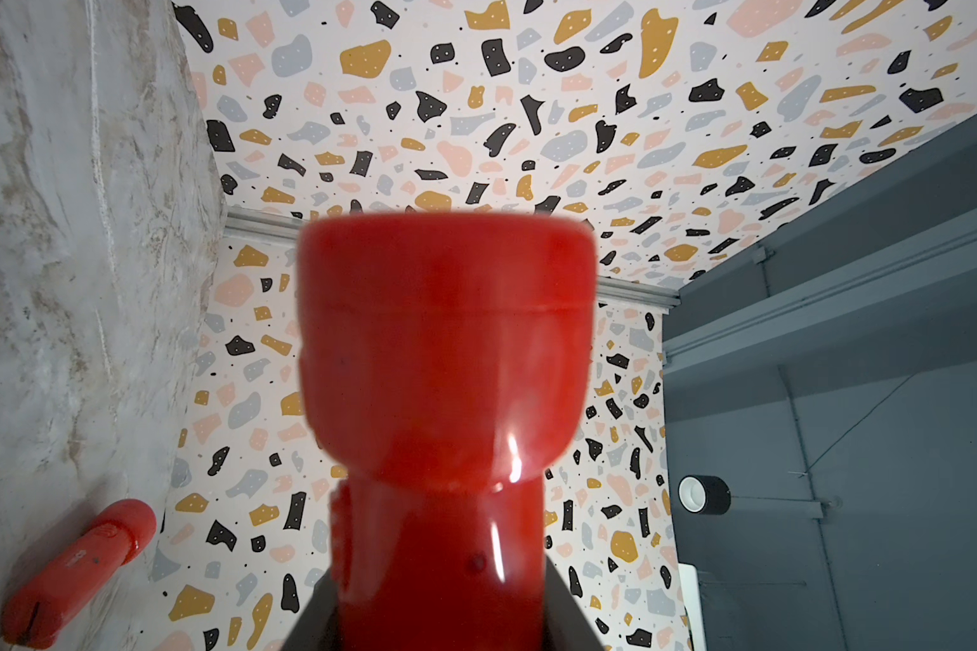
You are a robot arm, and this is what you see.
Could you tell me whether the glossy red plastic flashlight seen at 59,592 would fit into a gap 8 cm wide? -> yes
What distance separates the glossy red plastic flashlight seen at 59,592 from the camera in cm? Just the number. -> 26.9
